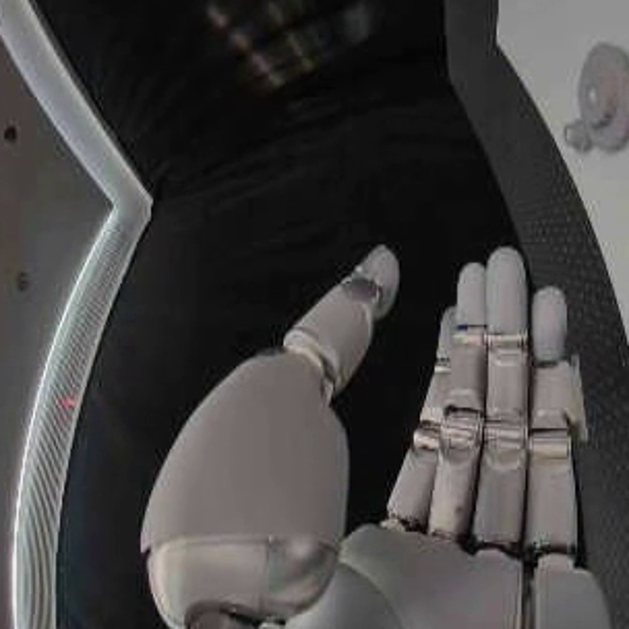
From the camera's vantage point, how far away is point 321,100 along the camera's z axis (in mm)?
1386

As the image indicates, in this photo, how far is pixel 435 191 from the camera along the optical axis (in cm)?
94.1

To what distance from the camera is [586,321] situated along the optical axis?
6.07 inches

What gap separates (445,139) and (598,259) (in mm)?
1106

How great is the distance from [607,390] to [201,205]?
1.61m

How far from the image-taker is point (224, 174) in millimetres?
1460

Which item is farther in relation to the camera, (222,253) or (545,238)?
(222,253)

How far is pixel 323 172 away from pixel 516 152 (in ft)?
3.27

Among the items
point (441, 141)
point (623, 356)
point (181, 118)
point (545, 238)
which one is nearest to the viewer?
point (623, 356)

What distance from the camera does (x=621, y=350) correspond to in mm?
111

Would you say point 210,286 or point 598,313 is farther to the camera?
point 210,286

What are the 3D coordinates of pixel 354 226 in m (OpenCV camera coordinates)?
(0.139, -0.255, 0.999)

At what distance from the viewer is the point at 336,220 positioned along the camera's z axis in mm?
1042

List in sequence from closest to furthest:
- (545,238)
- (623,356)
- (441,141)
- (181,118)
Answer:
(623,356), (545,238), (441,141), (181,118)

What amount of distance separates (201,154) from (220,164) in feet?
0.71

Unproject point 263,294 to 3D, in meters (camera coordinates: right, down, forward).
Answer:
(-0.183, -0.059, 1.026)

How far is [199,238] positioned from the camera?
131.6 centimetres

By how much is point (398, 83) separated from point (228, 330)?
126.1cm

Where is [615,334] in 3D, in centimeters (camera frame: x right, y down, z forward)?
(20.0, 0.2, 11.8)

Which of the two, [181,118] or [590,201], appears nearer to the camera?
[590,201]

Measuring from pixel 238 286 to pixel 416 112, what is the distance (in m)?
1.00

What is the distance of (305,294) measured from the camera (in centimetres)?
95.1

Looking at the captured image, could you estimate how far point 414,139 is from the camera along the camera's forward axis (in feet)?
3.55
